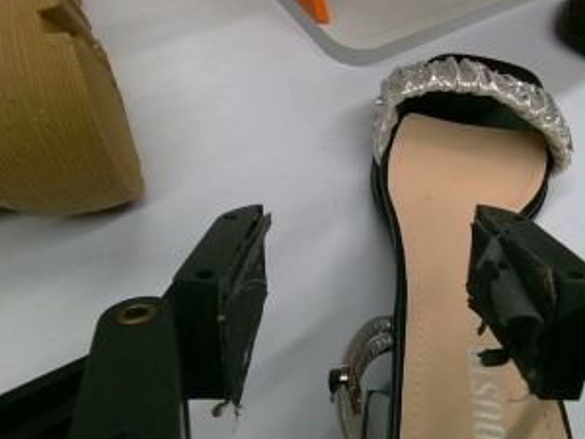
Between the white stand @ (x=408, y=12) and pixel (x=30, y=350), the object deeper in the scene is the white stand @ (x=408, y=12).
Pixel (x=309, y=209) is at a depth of 7.9 inches.
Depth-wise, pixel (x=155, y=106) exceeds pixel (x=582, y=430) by 2.7 inches.
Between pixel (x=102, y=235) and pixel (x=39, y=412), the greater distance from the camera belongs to pixel (x=102, y=235).
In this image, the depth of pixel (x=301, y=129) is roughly 8.7 inches.
